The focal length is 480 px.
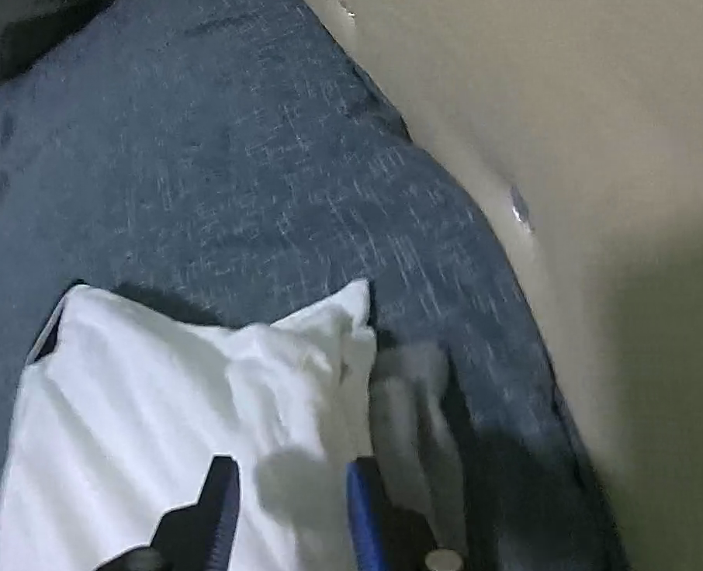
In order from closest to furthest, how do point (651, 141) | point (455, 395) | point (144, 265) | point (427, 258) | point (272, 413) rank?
point (651, 141)
point (272, 413)
point (455, 395)
point (427, 258)
point (144, 265)

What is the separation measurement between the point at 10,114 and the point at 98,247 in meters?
0.363

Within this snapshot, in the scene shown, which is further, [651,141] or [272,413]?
[272,413]

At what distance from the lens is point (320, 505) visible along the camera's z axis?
13.9 cm

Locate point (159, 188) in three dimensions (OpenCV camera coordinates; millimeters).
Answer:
(-134, -72, 315)

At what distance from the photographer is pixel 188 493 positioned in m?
0.153

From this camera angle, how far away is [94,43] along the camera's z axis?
1.511 feet

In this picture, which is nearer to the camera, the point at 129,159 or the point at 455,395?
the point at 455,395

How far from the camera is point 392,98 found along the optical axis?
0.882 feet

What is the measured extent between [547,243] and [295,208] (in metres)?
0.150

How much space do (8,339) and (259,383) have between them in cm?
28.6

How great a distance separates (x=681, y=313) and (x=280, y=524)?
12.8cm

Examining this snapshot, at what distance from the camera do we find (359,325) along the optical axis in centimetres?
20.8

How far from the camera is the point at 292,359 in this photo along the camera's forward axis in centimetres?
17.5

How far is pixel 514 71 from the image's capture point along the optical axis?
12.3 centimetres

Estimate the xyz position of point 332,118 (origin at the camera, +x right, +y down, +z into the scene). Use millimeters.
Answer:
(-10, -106, 287)

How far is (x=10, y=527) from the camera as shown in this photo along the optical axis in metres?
0.162

